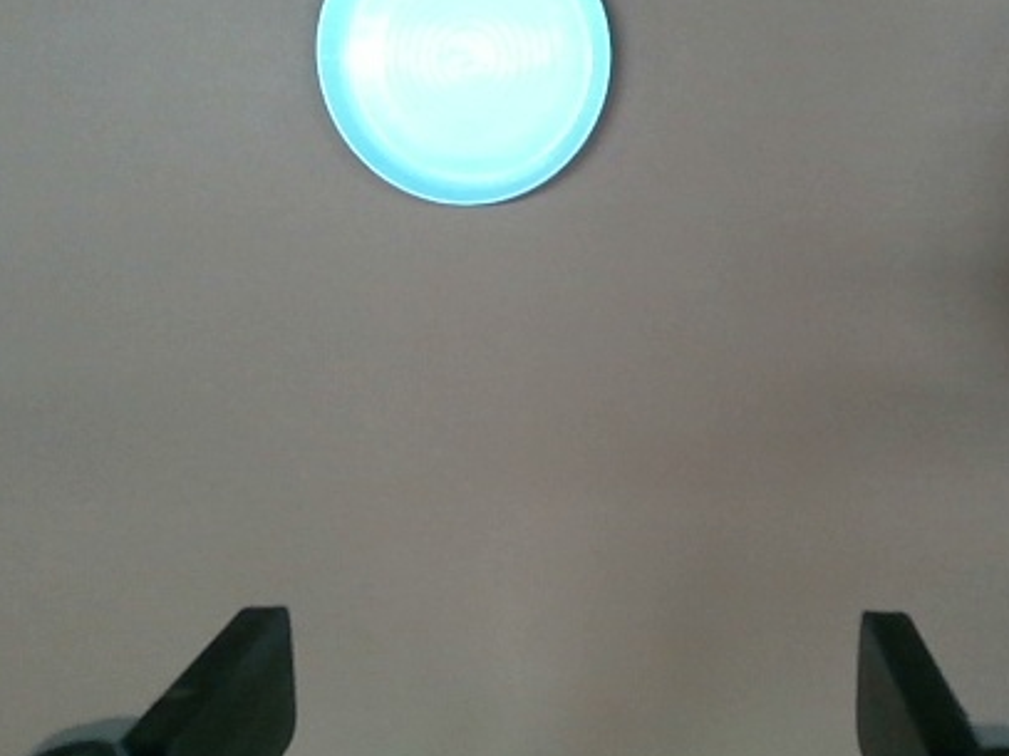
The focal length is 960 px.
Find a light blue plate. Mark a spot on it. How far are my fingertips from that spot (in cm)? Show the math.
Where the fingertips would meet: pixel (574, 666), depth ≈ 16.4 cm
Light blue plate: pixel (464, 33), depth ≈ 60.5 cm
Ahead = object depth − fingertip depth = 60.5 − 16.4 = 44.1 cm
Right of the fingertips ≈ -9.7 cm
Down from the fingertips ≈ -23.2 cm
Straight-line distance = √(ahead² + right² + down²) = √(44.1² + (-9.7)² + (-23.2)²) = 50.8 cm
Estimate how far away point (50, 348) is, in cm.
66.0
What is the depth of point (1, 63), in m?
0.626
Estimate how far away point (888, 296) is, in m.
0.632
